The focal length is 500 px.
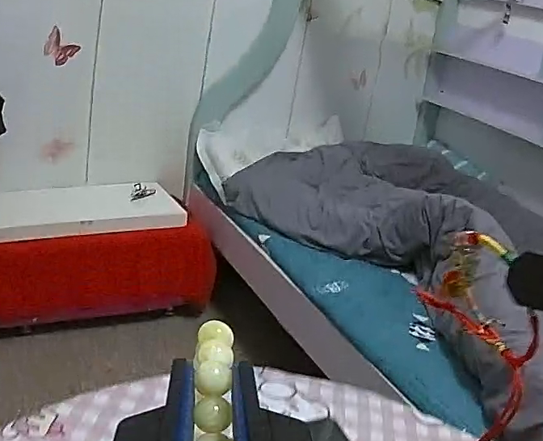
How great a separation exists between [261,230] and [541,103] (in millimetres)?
1267

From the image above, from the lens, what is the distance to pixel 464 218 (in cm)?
117.5

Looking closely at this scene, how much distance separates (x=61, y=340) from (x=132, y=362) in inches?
9.69

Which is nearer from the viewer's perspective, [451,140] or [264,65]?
[264,65]

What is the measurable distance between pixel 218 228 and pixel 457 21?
5.000 feet

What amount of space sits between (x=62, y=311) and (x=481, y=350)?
1.190 m

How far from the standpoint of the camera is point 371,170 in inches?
67.17

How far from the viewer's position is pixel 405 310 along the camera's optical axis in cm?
118.7

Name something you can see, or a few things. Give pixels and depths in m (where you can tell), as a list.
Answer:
- round pink checked table (372, 425): 0.417 m
- bunk bed (412, 238): 1.310 m
- pale green bead bracelet (214, 417)
- red bench (89, 270): 1.424 m

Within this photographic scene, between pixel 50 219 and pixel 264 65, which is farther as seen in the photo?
pixel 264 65

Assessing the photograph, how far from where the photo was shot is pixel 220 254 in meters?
1.775

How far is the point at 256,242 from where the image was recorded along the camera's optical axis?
143.4cm

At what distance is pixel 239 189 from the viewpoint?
157.3 cm

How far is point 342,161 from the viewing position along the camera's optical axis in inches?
67.46

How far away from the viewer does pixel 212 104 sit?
5.840 feet

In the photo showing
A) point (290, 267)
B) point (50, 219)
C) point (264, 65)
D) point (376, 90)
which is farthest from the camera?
point (376, 90)

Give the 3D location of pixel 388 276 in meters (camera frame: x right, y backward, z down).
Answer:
(0.320, -1.335, 0.149)

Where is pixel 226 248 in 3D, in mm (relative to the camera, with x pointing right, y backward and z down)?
(-144, -1602, 89)
